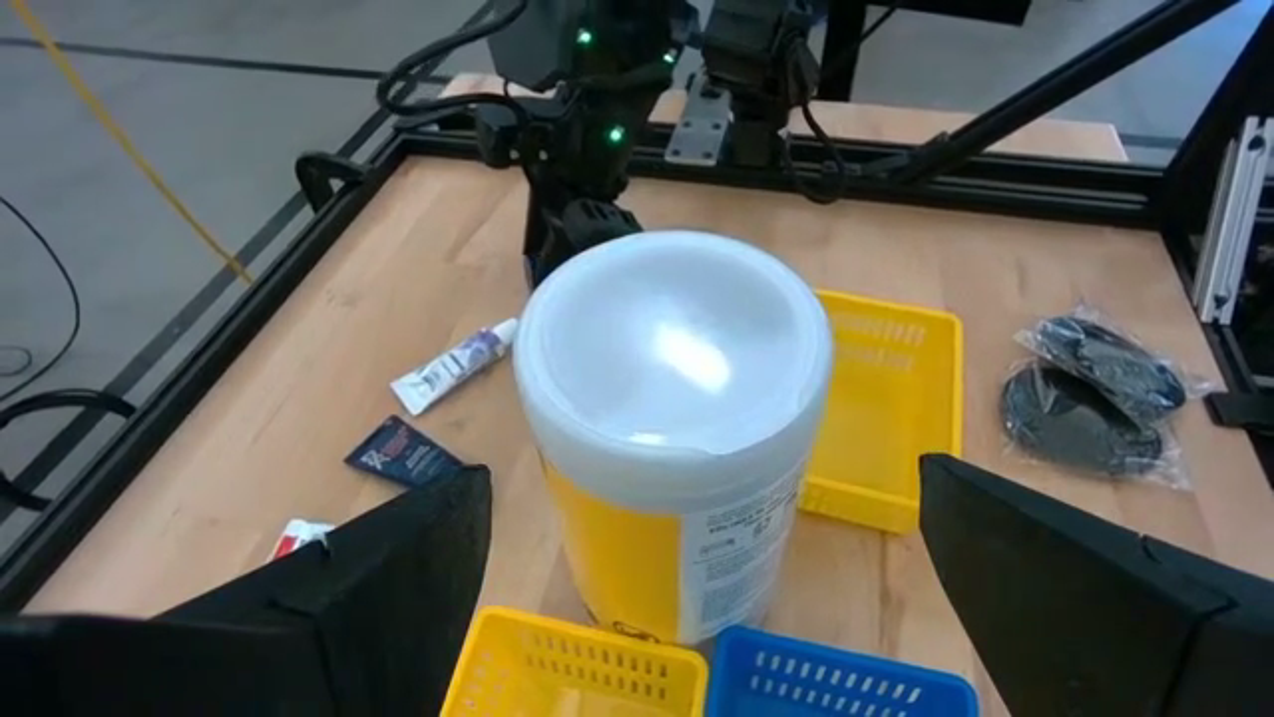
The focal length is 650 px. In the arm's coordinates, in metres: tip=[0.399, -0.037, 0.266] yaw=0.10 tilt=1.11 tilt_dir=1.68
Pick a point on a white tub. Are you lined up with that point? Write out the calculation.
White tub: pixel (677, 431)
Where the gripper would land if lowered vertically: below the image
Offset right in the image ≈ -0.001 m
Offset up in the image ≈ 0.053 m
Image right, in the arm's axes = (cos(yaw), sin(yaw)) = (cos(0.10), sin(0.10)) = (0.995, 0.100)
Image up, in the arm's axes = (-sin(yaw), cos(yaw)) = (-0.100, 0.995)
Move = offset right × image right + offset up × image up = -0.001 × (0.995, 0.100) + 0.053 × (-0.100, 0.995) = (-0.006, 0.053) m
New position = tip + move = (0.399, -0.037) + (-0.006, 0.053) = (0.393, 0.016) m
Length of the move = √((-0.006)² + 0.053²) = 0.053 m
Lined up (within 0.02 m)? 0.053 ≥ 0.02, so no
